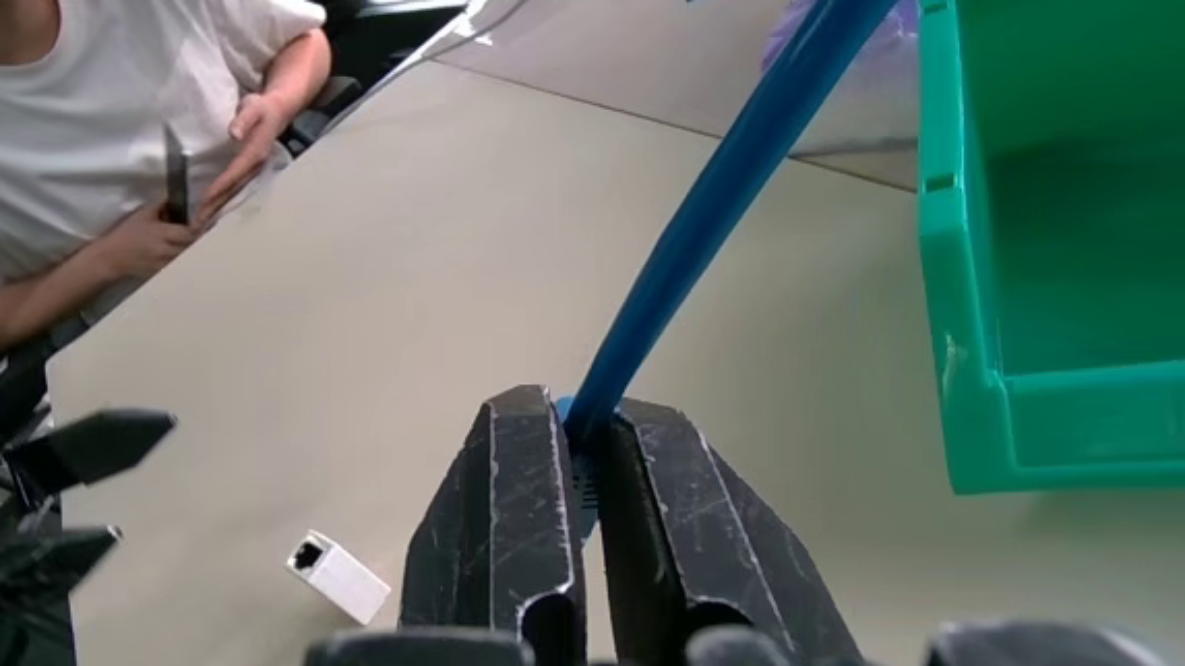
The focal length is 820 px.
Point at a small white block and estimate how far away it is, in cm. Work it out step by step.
Pixel: (321, 561)
Edges: (298, 546), (380, 607)
Apparent span = √((380 - 298)² + (607 - 546)²) = 102 px
Real span ≈ 3.7 cm
Depth = focal length · real span / apparent span = 820 · 3.7 / 102 = 29.7 cm
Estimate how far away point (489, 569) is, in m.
0.067
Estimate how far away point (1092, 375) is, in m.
0.173
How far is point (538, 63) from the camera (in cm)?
60.3
